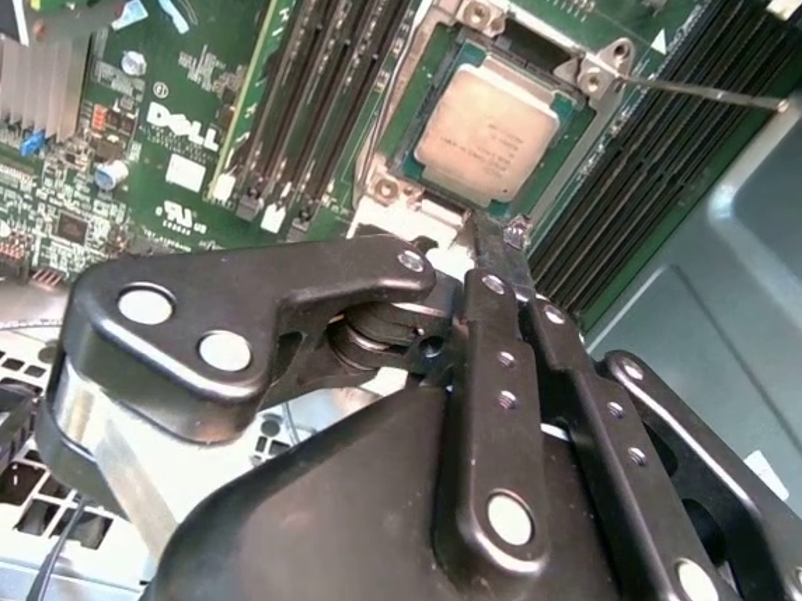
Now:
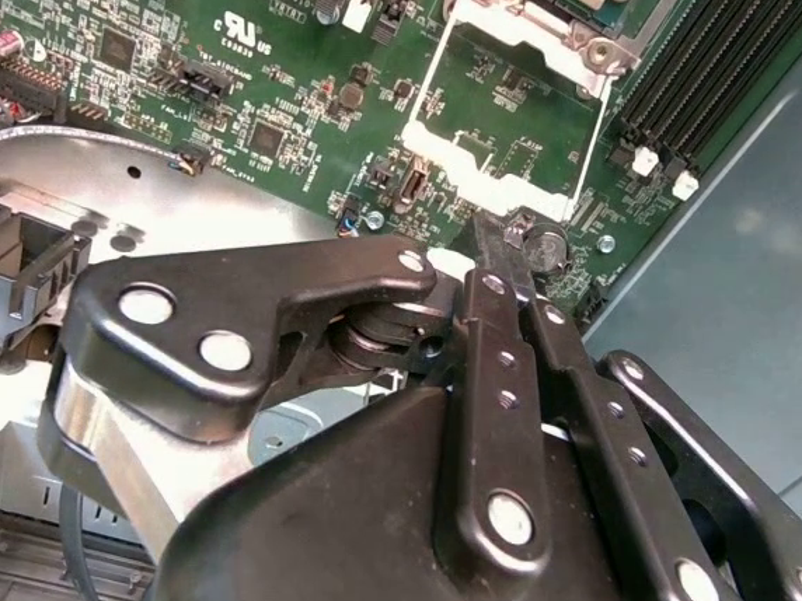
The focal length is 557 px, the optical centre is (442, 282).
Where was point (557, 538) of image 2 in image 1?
on the gripper
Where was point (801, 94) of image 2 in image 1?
[668, 271]
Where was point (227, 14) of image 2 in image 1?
[167, 203]
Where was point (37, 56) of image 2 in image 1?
[2, 233]
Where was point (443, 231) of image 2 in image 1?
hidden
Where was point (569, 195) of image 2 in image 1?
hidden
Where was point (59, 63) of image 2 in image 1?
[22, 238]
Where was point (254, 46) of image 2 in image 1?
[191, 227]
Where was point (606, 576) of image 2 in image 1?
on the gripper
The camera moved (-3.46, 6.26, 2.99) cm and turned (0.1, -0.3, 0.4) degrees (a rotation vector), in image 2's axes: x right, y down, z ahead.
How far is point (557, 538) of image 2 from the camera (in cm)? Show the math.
In image 1: it moves with the camera, so can't triangulate
Depth ≈ 7.2 cm
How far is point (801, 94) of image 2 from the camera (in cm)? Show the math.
In image 1: (668, 271)
Lens distortion: small
Without the rotation = (668, 271) rotated by (-0.1, 0.3, -0.4) degrees = (671, 270)
Disparity in y = 270 - 94 = 176 px
Pixels from centre = 270 - 282 = -12 px
Depth = (focal length * move down - pixels from centre * move ahead) / disparity = (557 * 6.26 - (-12) * 2.99) / 176 = (3486.82 - (-35.88)) / 176 = 3522.7 / 176 = 20.0 cm
